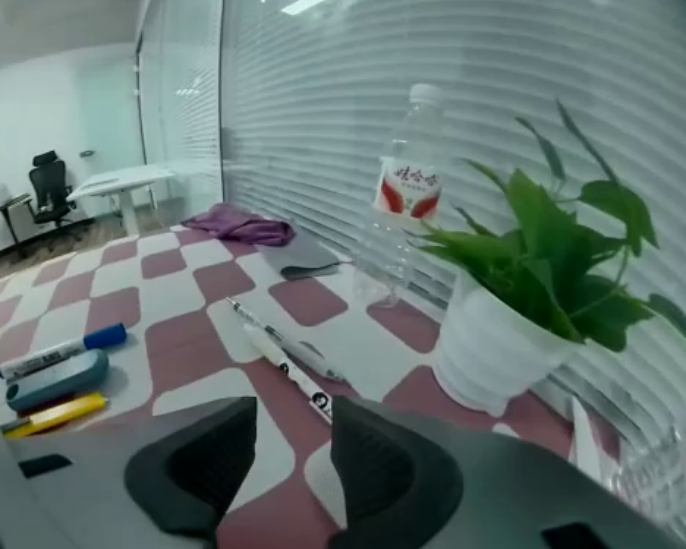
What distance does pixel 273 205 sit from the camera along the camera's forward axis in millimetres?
511

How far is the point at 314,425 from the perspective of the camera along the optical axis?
131 mm

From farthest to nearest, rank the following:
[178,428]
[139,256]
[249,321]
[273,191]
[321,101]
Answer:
[273,191] > [321,101] > [139,256] > [249,321] > [178,428]

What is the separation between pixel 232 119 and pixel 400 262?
65.3 cm

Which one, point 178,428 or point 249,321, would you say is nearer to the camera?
point 178,428

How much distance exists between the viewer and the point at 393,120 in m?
0.282

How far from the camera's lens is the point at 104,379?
0.334 feet

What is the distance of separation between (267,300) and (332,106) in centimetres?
33.9

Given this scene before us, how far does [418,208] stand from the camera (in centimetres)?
20.2

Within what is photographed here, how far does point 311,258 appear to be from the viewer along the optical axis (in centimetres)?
32.7

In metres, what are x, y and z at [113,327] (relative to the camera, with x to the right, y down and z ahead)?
(-0.204, 0.046, 0.130)

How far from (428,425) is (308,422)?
0.097 m

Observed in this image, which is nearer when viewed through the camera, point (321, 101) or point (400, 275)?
point (400, 275)

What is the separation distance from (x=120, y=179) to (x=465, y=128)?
1.615 meters

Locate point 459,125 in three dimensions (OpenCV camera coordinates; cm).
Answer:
(14.4, -17.6, 23.2)

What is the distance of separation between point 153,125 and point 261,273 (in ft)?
6.748

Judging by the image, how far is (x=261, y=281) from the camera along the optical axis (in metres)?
0.265

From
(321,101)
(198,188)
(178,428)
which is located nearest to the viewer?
(178,428)

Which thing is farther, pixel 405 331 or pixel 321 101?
pixel 321 101

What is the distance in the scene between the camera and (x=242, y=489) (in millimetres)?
84

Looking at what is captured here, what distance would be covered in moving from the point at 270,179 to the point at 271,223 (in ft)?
0.633

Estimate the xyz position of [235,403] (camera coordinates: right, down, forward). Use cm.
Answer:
(-4.4, 5.5, 7.7)

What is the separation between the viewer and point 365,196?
1.152ft
